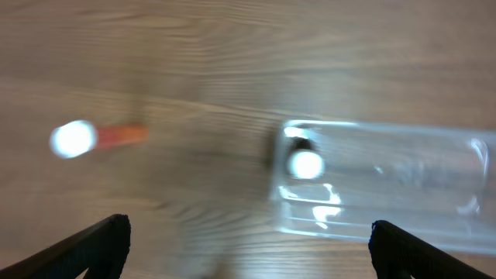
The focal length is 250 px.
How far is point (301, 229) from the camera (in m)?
0.383
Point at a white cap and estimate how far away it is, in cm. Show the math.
Location: (74, 136)
Opposite edges: (67, 124), (80, 154)
Span in the image = sqrt((80 - 67)^2 + (154 - 124)^2) = 33 px
Physical span: about 3.3 cm
Depth = focal length * physical span / span in the image = 250 * 3.3 / 33 = 25.0 cm
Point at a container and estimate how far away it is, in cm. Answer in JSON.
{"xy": [405, 175], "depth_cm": 36.9}
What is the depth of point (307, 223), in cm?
38.2
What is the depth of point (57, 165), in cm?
40.0
